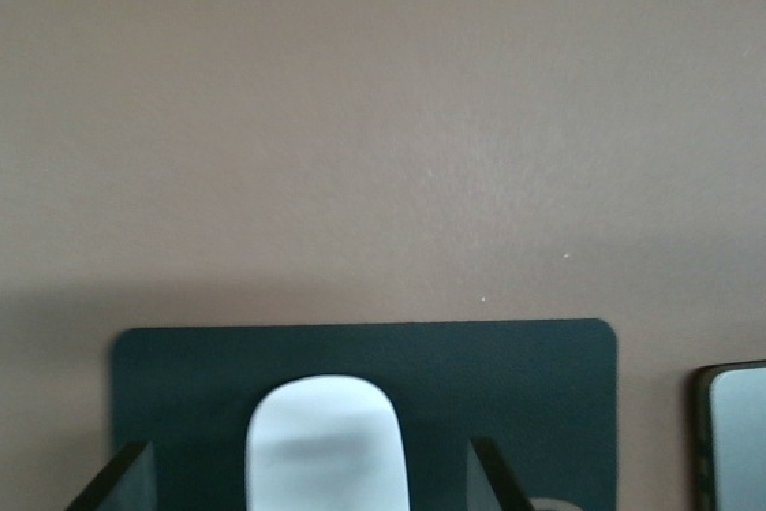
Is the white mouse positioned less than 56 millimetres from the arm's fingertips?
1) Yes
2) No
1
